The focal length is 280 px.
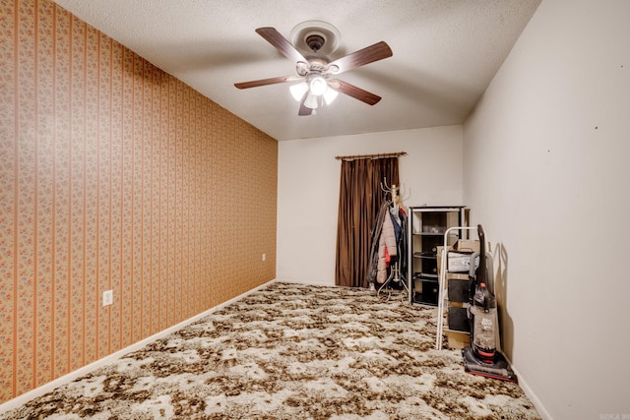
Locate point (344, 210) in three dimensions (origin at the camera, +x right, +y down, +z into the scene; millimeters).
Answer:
(472, 0, 4500)

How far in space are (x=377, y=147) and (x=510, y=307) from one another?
2.99m

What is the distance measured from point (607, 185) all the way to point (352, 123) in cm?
317

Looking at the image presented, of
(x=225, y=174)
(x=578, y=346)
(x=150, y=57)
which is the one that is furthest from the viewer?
(x=225, y=174)

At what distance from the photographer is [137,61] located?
2324 millimetres

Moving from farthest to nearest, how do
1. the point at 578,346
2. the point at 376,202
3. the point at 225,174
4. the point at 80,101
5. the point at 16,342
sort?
1. the point at 376,202
2. the point at 225,174
3. the point at 80,101
4. the point at 16,342
5. the point at 578,346

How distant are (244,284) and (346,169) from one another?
7.75 ft

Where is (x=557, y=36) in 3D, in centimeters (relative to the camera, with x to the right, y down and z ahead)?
(131, -94, 150)

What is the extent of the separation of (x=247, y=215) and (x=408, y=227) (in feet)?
7.59

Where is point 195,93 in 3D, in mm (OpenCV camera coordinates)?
(-1289, -1252, 2986)

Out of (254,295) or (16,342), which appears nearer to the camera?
(16,342)

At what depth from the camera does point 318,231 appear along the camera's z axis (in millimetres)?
4734

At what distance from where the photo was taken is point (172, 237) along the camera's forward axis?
2723mm

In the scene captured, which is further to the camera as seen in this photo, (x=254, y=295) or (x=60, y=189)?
(x=254, y=295)

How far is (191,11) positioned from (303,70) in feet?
2.65

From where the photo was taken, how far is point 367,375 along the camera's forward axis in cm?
196

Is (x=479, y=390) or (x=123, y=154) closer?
(x=479, y=390)

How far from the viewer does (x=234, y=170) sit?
146 inches

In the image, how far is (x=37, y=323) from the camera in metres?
1.68

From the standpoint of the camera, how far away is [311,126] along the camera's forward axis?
4.12m

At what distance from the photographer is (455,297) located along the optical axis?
7.76 feet

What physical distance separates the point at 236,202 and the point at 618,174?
11.5 feet

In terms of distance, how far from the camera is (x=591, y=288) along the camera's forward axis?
119 cm
